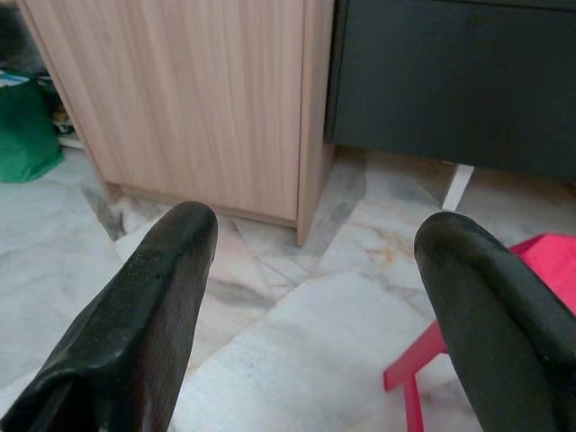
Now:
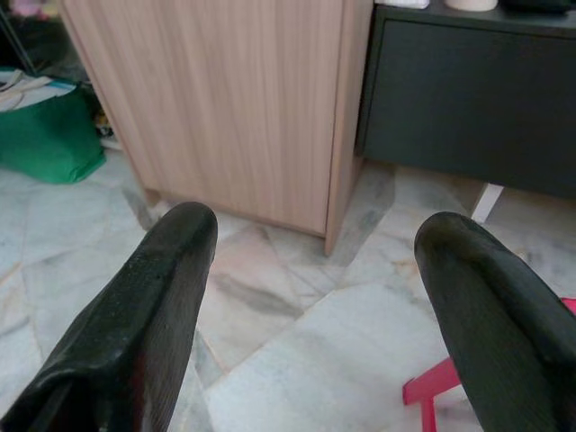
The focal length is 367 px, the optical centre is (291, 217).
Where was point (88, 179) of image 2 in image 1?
[44, 177]
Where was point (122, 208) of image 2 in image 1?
[81, 205]
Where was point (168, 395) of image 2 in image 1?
on the gripper
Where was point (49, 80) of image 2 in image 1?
[1, 72]
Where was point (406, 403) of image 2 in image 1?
[387, 390]
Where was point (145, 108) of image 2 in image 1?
[103, 88]
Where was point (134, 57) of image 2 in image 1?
[90, 29]
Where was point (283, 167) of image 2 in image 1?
[250, 148]
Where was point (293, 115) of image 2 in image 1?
[260, 87]
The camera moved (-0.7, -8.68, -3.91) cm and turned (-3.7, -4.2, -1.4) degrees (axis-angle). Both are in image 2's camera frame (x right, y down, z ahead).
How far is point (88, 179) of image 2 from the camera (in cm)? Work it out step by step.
Match in image 1: (44, 177)
Lens distortion: small
With the camera's turn undone = (44, 177) rotated by (3.7, 4.2, 1.4) degrees = (81, 150)
Parallax in y = 150 − 179 = -29 px
Pixels from centre = 150 − 217 = -67 px
Depth = (focal length × move down − pixels from centre × move ahead) ÷ parallax = (367 × (-8.68) − (-67) × (-3.91)) ÷ (-29) = (-3185.56 − 261.97) ÷ (-29) = -3447.53 ÷ (-29) = 118.9 cm
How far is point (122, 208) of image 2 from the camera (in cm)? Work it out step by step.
Match in image 1: (81, 205)
Lens distortion: small
With the camera's turn undone = (81, 205) rotated by (3.7, 4.2, 1.4) degrees = (115, 177)
Parallax in y = 177 − 208 = -31 px
Pixels from centre = 177 − 217 = -40 px
Depth = (focal length × move down − pixels from centre × move ahead) ÷ parallax = (367 × (-8.68) − (-40) × (-3.91)) ÷ (-31) = (-3185.56 − 156.4) ÷ (-31) = -3341.96 ÷ (-31) = 107.8 cm
